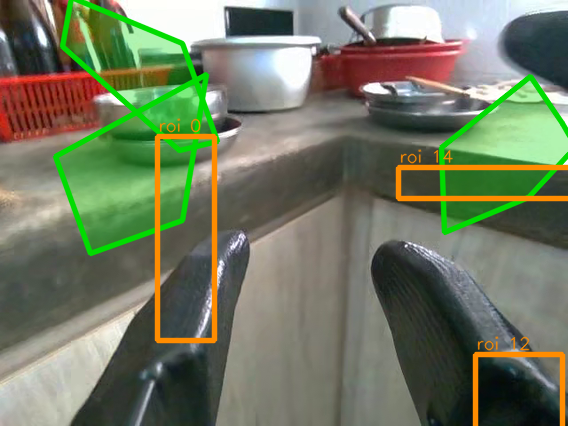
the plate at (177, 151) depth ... 376mm
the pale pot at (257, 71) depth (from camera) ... 621mm
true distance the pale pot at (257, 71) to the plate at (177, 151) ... 311mm
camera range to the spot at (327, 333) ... 644mm
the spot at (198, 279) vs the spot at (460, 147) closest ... The spot at (198, 279)
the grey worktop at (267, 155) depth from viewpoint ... 407mm
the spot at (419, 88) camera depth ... 572mm
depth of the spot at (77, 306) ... 283mm
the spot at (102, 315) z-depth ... 302mm
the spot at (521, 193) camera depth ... 388mm
